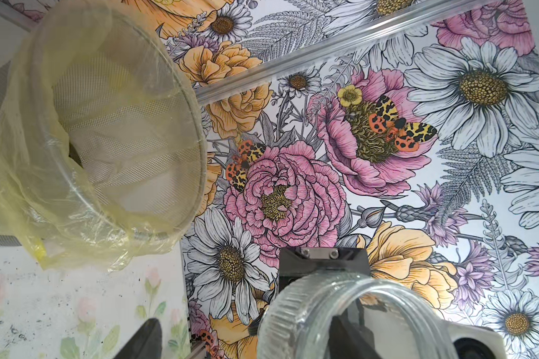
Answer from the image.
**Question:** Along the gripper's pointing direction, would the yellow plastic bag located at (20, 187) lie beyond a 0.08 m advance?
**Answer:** Yes.

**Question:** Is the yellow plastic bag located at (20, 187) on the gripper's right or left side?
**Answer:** Left.

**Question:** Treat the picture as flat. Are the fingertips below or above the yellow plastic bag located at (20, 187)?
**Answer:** Below.

